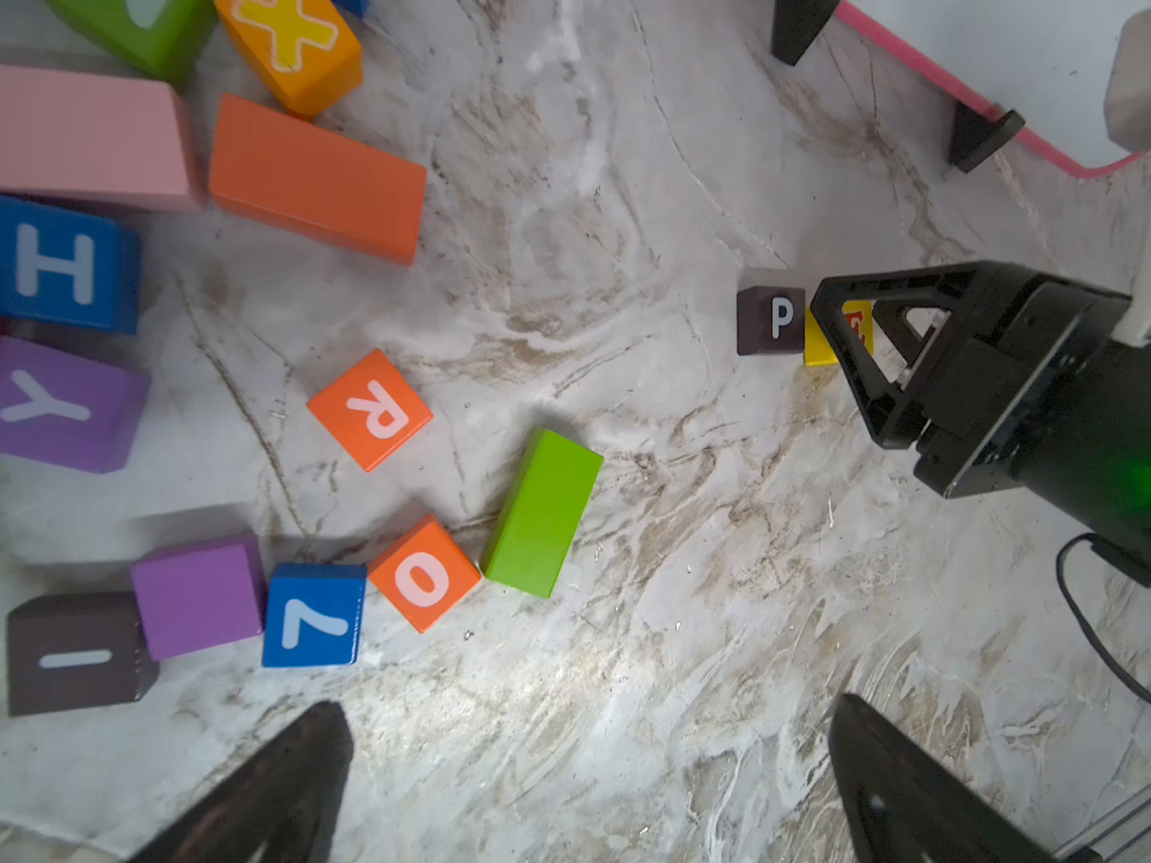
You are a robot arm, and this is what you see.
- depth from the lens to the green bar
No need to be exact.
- 19 cm
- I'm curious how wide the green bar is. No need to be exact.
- 3 cm
